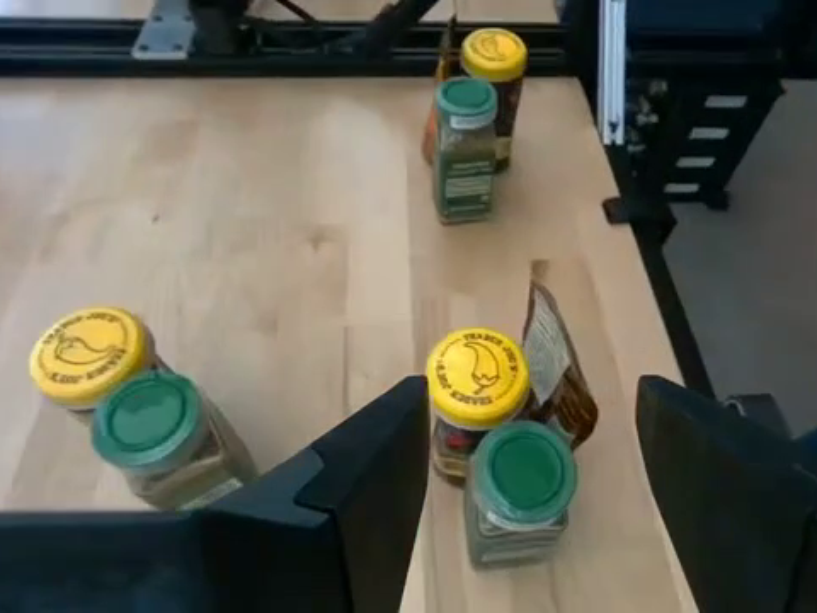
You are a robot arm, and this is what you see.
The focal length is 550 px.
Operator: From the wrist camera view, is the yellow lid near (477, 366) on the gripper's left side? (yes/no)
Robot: yes
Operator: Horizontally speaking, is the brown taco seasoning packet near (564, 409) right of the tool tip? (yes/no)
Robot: yes
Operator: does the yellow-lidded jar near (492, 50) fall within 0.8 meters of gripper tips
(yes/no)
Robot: yes
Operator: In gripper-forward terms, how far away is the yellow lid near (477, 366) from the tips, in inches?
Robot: 5.3 inches
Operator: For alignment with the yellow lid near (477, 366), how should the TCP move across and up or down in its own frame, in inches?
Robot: left by 0.5 inches, down by 2.2 inches
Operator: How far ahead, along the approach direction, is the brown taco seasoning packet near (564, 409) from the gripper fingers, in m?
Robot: 0.155 meters
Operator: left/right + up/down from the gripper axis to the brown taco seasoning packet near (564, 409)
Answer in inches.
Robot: right by 1.3 inches, down by 3.5 inches
